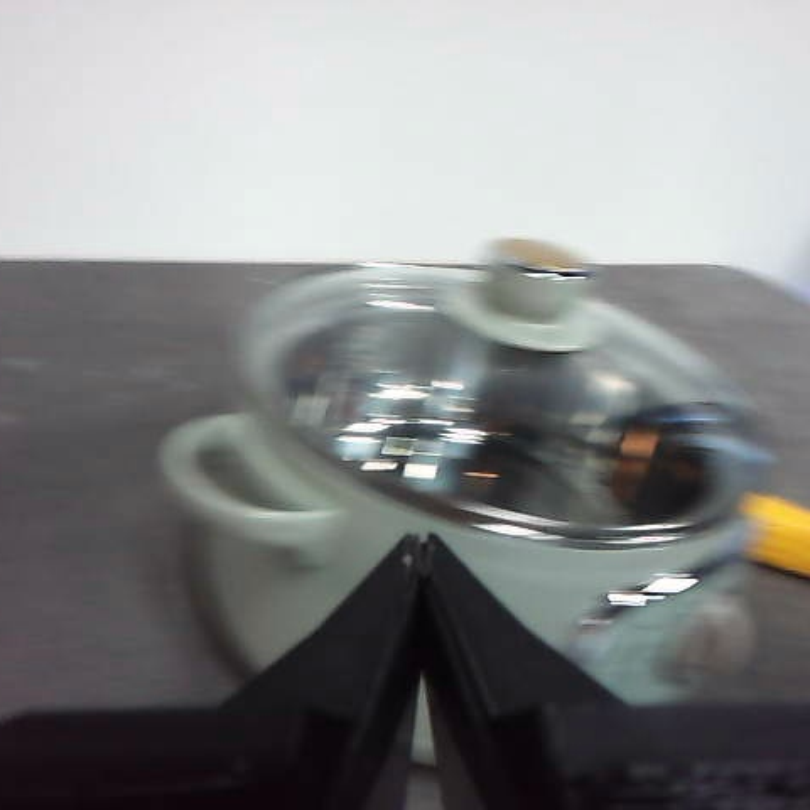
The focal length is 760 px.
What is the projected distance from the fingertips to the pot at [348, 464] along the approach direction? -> 12.2 cm
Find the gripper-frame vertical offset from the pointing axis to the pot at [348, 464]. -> down: 3.9 cm
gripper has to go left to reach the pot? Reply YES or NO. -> YES
